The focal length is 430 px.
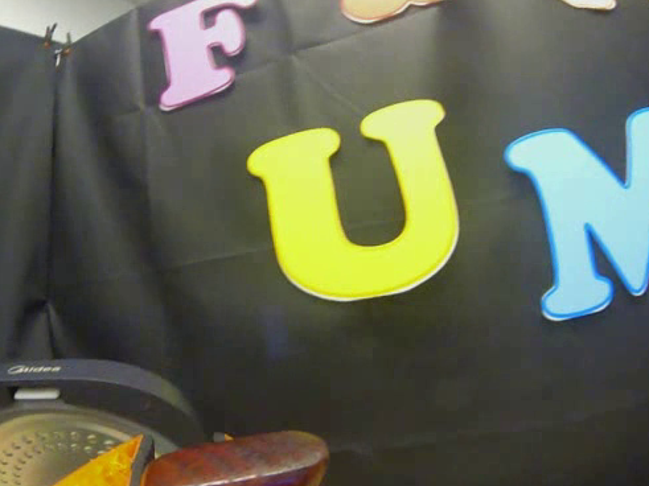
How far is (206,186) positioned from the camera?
27.32 inches

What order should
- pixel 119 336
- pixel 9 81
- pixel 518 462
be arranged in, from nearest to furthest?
pixel 518 462
pixel 119 336
pixel 9 81

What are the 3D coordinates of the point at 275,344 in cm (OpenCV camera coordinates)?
(-6.8, 17.1, 61.3)

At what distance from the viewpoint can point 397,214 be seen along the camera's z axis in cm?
61.1

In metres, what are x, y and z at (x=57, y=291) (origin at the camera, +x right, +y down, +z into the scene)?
(-0.475, 0.099, 0.646)

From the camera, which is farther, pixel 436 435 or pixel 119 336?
pixel 119 336

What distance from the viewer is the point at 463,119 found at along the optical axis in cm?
61.3

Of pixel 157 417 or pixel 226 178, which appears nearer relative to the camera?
pixel 157 417

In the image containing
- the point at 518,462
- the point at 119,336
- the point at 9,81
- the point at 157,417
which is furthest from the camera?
the point at 9,81

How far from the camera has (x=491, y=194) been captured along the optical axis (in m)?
0.584

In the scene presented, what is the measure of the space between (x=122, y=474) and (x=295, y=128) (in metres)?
0.648

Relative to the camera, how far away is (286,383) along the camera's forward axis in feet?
1.967

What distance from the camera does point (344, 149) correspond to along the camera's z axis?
2.133 ft

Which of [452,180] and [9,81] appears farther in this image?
[9,81]

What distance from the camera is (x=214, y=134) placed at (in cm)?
71.3

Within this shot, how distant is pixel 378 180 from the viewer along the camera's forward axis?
24.67 inches

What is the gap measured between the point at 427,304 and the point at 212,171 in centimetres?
42.7

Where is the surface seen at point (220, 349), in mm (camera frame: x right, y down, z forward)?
(-158, 190, 630)

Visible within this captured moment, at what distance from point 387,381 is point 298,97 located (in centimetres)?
52.7

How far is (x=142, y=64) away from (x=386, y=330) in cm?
77.7

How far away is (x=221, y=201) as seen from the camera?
2.240ft

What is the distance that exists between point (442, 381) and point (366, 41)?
0.625 meters

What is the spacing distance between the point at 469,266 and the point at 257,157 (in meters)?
0.383
